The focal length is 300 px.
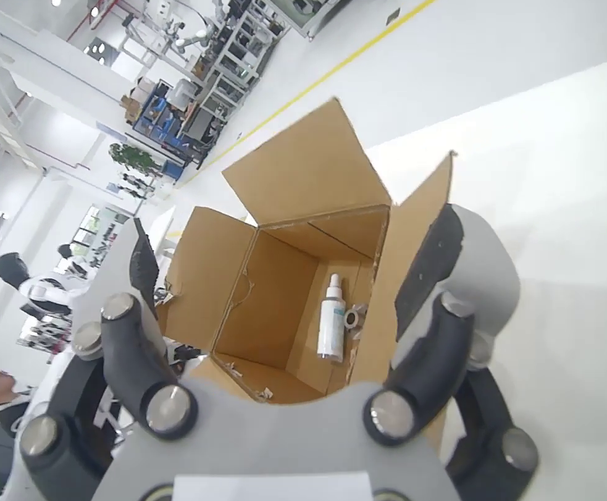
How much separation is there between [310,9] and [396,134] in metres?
2.502

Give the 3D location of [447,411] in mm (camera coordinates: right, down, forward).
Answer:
(159, 177, 351)

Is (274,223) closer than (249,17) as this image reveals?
Yes

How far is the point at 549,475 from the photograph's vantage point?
0.871ft

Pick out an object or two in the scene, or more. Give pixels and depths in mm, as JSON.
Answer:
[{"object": "spray bottle", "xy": [331, 320], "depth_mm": 500}, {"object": "box wall", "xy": [286, 179], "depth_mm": 389}]

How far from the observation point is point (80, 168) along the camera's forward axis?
6.950 meters

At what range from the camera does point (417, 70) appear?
1.556 metres

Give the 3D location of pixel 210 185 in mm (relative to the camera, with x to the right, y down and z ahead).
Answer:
(-1410, -952, 4258)

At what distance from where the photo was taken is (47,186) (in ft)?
22.037

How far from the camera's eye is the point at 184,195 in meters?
5.418

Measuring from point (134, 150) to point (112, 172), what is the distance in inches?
55.67

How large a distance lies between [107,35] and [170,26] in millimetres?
3298

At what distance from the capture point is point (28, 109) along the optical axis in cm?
601.8

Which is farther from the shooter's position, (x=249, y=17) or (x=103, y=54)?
(x=103, y=54)

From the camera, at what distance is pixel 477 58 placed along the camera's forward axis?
1.256 metres

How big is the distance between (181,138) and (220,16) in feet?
7.716

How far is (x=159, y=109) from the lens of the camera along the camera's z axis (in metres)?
5.642

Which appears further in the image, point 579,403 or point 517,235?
point 517,235
